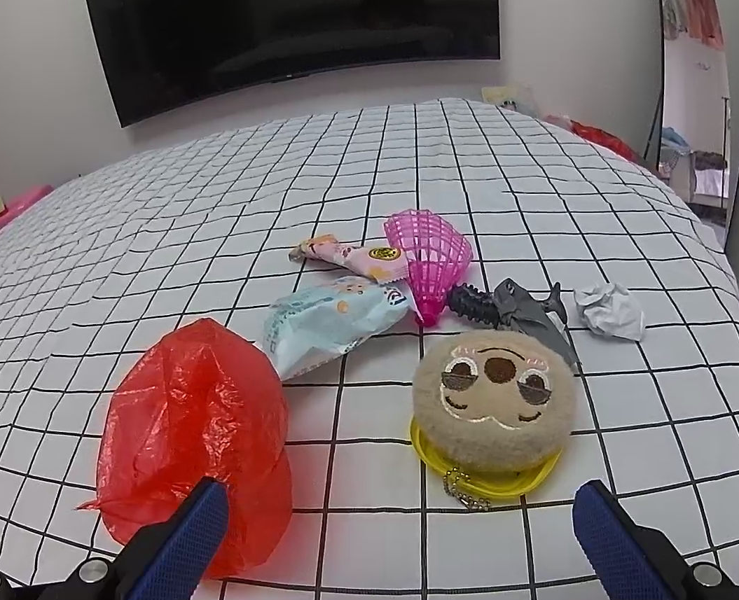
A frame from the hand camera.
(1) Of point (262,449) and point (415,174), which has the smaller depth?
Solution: point (262,449)
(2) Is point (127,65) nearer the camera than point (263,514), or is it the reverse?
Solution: point (263,514)
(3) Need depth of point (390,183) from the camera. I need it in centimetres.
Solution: 44.8
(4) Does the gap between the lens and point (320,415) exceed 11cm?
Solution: Yes
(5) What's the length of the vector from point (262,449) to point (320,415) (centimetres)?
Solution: 8.7
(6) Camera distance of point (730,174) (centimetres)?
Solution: 121.9
